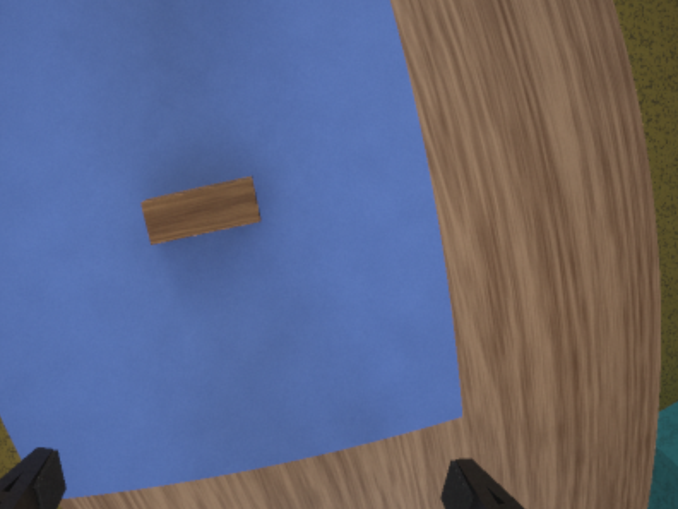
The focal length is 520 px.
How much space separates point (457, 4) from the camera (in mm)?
397

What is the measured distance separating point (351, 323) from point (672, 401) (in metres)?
1.725

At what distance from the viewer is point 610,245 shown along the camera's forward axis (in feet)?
1.538

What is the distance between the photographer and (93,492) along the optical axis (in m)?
0.443

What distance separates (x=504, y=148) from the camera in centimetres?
43.0

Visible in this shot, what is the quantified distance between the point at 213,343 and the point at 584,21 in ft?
1.463

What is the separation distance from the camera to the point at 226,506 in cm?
46.9

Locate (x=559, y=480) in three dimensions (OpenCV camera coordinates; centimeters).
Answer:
(26.2, 25.5, 52.9)

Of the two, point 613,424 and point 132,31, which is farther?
point 613,424

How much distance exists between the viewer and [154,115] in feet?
1.240

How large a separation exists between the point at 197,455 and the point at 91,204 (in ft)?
0.816

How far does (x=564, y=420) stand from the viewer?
0.508m

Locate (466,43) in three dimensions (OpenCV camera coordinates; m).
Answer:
(0.110, -0.175, 0.405)

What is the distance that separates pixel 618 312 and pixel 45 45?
589 mm

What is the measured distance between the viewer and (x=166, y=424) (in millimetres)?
437

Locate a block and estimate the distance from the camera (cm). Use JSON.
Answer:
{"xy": [201, 209], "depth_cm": 37.5}
